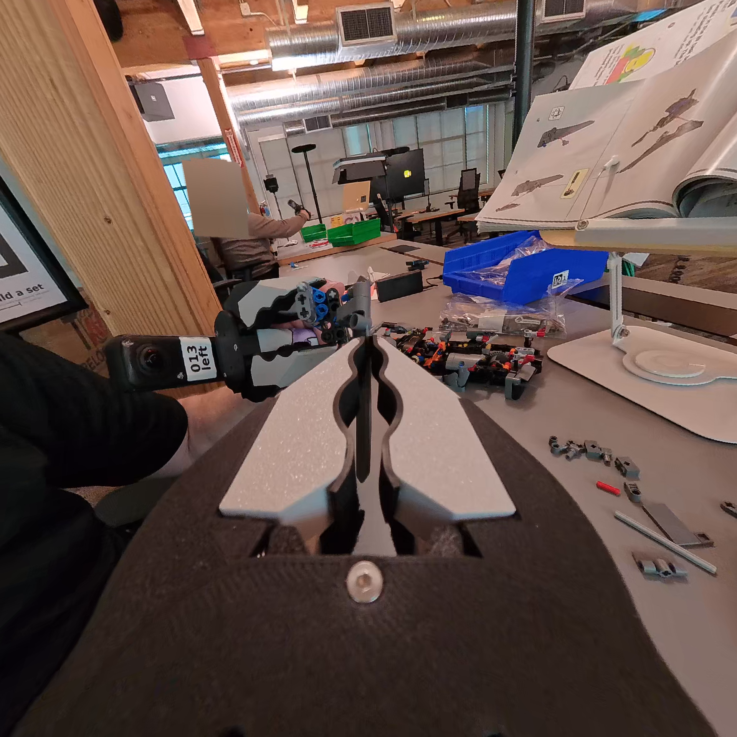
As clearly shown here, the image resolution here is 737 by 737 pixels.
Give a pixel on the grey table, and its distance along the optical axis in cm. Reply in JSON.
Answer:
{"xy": [558, 418], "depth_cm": 34.2}

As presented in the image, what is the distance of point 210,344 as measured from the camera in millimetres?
292

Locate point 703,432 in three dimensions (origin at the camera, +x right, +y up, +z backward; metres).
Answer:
(0.313, -0.059, -0.289)

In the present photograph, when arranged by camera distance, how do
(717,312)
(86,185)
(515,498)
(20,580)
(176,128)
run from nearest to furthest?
(515,498)
(20,580)
(717,312)
(86,185)
(176,128)

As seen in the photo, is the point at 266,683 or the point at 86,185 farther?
the point at 86,185

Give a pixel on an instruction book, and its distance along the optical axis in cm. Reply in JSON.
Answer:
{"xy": [618, 159], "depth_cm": 35.7}

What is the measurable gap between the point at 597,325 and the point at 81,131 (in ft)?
2.857

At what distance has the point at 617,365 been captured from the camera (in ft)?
1.314

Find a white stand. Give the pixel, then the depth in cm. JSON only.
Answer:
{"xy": [658, 370], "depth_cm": 36.3}

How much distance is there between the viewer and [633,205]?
1.012 feet

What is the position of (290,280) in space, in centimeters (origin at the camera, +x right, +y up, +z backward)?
(-5.2, 5.9, -20.6)

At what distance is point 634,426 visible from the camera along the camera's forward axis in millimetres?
315

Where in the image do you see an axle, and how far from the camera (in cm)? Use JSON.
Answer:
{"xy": [666, 542], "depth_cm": 21.5}

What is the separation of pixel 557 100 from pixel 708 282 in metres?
2.965

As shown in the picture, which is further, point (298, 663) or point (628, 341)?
point (628, 341)

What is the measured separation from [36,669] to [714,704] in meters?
0.384

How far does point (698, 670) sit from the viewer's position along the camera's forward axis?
165 mm

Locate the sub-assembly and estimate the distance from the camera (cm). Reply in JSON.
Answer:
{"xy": [319, 307], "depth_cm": 18.3}

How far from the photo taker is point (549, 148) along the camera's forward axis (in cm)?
43.6

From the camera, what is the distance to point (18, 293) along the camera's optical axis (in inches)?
22.70

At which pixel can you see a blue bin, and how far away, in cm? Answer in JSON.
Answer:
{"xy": [518, 275], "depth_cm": 58.5}

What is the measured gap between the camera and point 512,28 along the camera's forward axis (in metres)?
4.135

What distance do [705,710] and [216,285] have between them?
1607 millimetres
